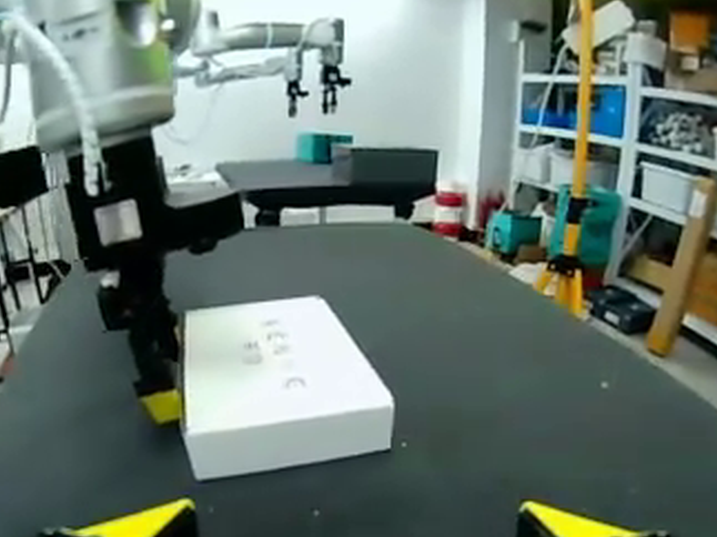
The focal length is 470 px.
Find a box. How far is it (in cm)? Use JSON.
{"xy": [283, 393], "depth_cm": 32.1}
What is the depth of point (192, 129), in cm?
296.2
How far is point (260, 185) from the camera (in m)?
1.562
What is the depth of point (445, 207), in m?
3.760
